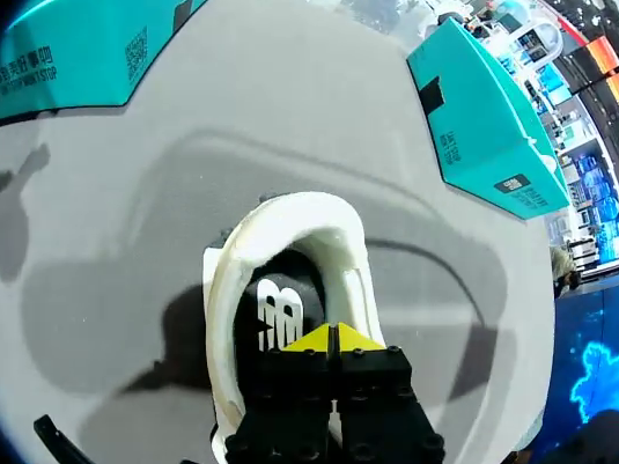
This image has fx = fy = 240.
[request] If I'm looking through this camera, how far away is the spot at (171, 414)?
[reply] 12.6 cm.
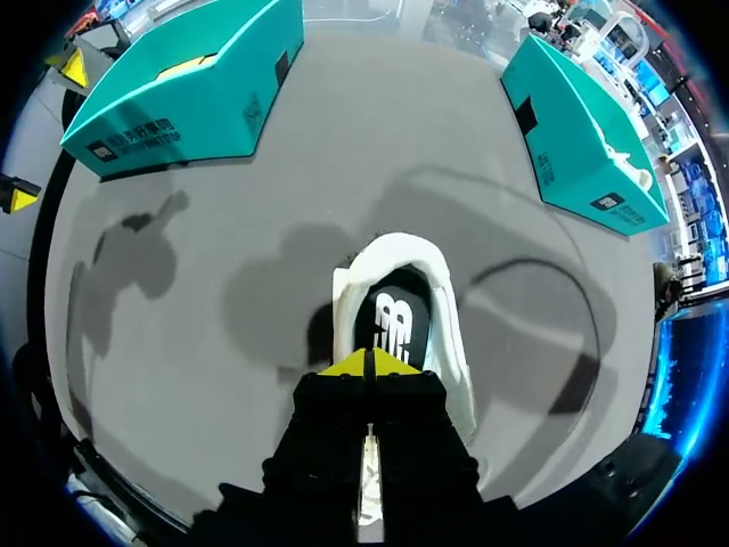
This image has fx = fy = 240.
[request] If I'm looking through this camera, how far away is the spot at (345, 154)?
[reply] 25.7 cm.
